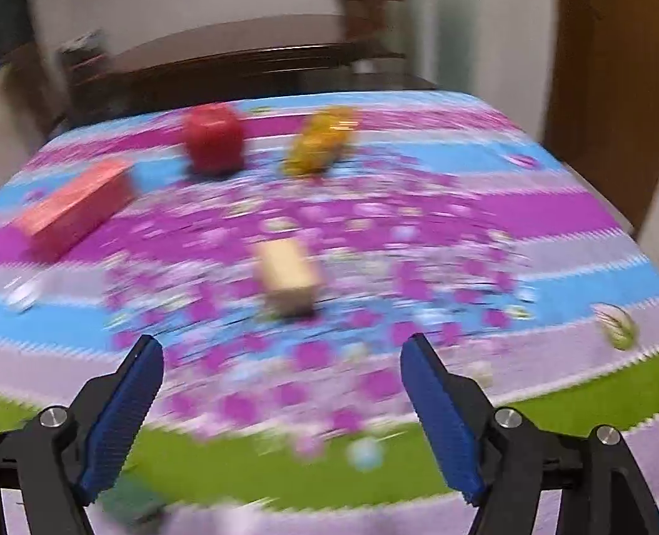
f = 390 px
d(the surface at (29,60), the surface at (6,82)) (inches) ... 5.8
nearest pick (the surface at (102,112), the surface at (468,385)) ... surface at (468,385)
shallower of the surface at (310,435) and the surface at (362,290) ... surface at (310,435)
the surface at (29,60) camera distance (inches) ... 44.0
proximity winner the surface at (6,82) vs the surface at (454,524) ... surface at (454,524)
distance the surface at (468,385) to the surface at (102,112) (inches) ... 82.8
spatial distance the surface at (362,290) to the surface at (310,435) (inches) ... 4.2
